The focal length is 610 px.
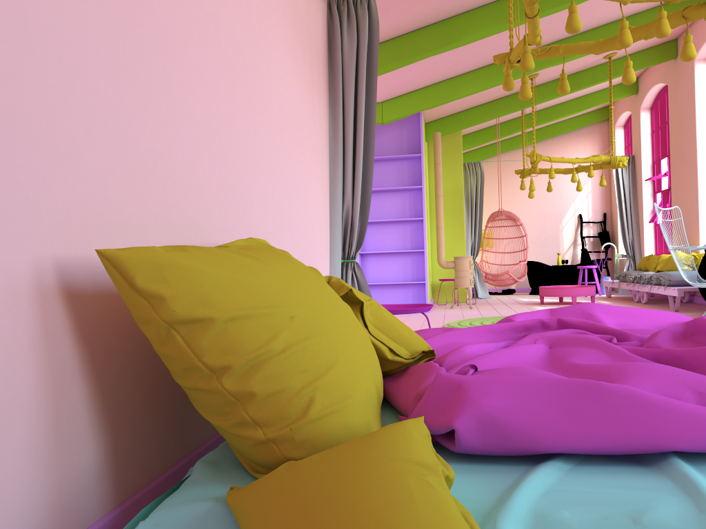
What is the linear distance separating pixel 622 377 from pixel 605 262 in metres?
12.1

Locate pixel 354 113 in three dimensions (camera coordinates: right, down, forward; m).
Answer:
(0.01, -1.21, 4.66)

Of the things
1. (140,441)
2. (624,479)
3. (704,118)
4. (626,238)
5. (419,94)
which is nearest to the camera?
(624,479)

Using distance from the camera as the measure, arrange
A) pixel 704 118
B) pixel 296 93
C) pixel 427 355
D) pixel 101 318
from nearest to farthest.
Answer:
pixel 101 318 < pixel 427 355 < pixel 296 93 < pixel 704 118

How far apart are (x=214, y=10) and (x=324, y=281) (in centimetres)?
124

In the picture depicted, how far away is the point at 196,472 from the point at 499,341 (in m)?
1.39

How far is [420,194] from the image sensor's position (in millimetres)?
9238

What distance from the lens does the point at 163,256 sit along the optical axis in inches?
53.1

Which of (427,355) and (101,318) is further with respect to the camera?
(427,355)

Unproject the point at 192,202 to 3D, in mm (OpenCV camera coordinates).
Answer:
(-547, -236, 2076)

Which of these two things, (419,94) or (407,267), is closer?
(419,94)

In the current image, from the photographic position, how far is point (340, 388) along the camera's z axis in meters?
1.43

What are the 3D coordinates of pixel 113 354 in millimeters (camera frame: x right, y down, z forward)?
(-613, 212, 1564)

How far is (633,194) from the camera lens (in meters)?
11.9

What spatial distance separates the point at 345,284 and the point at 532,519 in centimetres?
103

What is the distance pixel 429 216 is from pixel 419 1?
19.2 ft

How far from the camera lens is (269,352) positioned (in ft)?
4.51

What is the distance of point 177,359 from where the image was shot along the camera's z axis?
1.36 meters

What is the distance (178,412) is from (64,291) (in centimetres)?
68

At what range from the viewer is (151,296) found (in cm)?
132

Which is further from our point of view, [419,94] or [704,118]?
[704,118]

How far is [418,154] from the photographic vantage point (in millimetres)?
9005

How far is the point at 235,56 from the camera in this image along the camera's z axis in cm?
256
